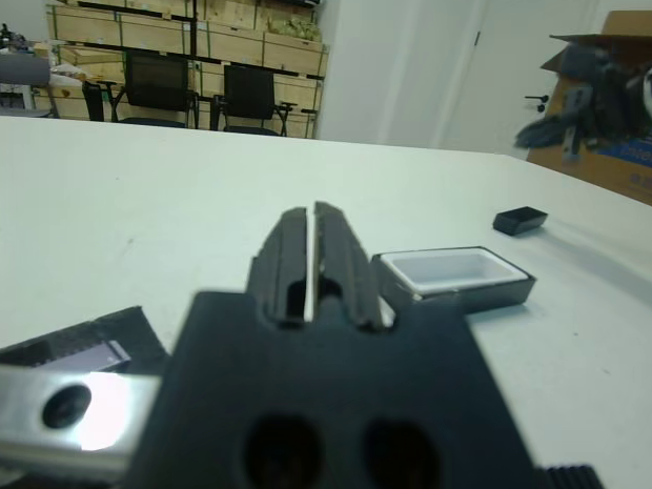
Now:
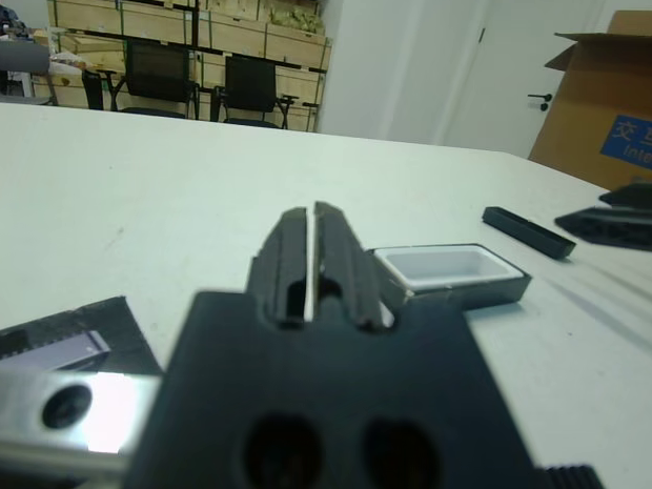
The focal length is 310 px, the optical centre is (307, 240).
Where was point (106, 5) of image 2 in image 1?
[105, 17]
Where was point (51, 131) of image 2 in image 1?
[55, 144]
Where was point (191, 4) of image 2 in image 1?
[189, 15]
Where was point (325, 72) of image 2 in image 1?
[323, 78]
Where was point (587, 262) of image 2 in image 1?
[592, 263]
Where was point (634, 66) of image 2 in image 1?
[630, 66]
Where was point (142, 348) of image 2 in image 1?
[161, 357]
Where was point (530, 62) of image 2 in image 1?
[526, 65]
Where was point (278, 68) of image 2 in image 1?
[276, 76]
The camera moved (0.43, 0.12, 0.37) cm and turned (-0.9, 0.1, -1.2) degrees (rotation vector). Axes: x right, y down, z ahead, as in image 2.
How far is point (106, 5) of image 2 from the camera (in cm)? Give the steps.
Match in image 1: (105, 17)
Lens distortion: small
Corrected for the turn = (105, 17) rotated by (0.9, -0.1, 1.2) degrees = (107, 5)
Disparity in x = 107 - 106 = 1 px, too small to triangulate
Estimated depth ≈ 209.1 cm
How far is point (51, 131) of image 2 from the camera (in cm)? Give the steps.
Match in image 1: (55, 144)
Lens distortion: small
Corrected for the turn = (55, 144) rotated by (0.9, -0.1, 1.2) degrees = (55, 133)
Disparity in x = 55 - 51 = 4 px, too small to triangulate
Estimated depth ≈ 42.2 cm
